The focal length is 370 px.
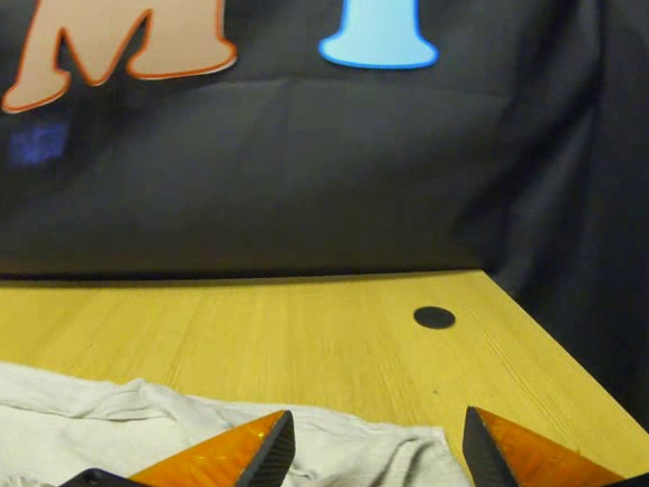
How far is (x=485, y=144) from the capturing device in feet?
1.587

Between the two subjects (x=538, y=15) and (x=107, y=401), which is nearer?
(x=107, y=401)

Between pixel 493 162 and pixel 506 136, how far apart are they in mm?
56

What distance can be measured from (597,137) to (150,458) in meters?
0.834

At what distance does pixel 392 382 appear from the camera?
307 mm

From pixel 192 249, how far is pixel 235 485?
464 mm

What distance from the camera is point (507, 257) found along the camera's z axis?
0.563 metres

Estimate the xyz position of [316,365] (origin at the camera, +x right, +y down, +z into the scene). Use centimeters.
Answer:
(-1.1, 13.7, 33.7)

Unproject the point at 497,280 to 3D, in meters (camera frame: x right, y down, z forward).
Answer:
(0.306, 0.073, 0.578)

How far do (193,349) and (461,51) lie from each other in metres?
0.571

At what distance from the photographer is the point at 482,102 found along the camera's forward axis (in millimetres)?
460

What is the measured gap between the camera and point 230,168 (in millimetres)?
454

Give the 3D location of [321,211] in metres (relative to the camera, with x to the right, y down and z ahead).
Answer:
(-0.005, -0.050, 0.492)

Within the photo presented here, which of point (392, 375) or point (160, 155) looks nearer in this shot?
point (392, 375)

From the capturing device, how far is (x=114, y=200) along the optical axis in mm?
468

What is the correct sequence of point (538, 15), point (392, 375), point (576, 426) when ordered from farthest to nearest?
point (538, 15), point (392, 375), point (576, 426)

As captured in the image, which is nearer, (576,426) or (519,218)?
(576,426)

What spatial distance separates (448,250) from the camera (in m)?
0.543

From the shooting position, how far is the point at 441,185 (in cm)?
49.5

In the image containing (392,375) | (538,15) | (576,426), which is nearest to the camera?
(576,426)

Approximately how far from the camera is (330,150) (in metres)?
0.456

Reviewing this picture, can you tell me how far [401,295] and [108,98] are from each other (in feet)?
1.780

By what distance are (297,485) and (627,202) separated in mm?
668
